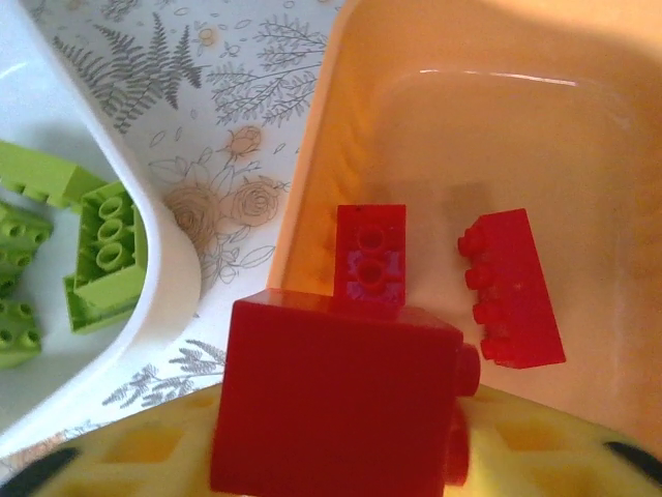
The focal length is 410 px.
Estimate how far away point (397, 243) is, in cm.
18.3
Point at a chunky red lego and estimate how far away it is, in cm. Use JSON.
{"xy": [331, 393], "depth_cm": 6.8}
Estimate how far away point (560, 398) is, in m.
0.18
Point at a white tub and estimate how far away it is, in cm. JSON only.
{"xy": [166, 280], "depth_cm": 16.0}
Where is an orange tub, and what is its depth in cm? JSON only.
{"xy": [340, 93], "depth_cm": 17.6}
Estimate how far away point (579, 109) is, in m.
0.21
